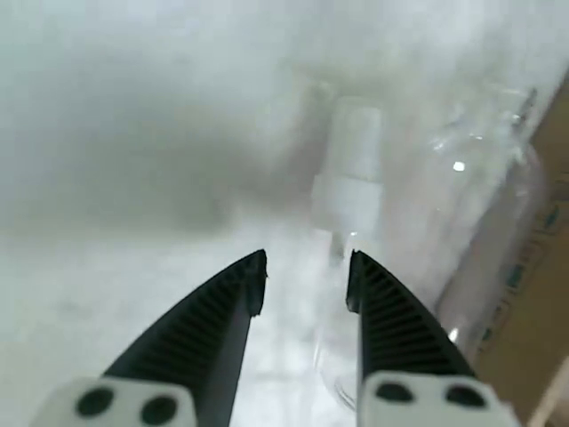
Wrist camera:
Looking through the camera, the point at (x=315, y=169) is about 14.5 cm away.
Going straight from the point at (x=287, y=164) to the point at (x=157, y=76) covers 5.0 cm.
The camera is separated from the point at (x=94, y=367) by 13.7 cm.
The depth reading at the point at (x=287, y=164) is 14.2 cm.
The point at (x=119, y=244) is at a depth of 13.2 cm.
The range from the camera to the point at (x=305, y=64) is 13.7 cm.
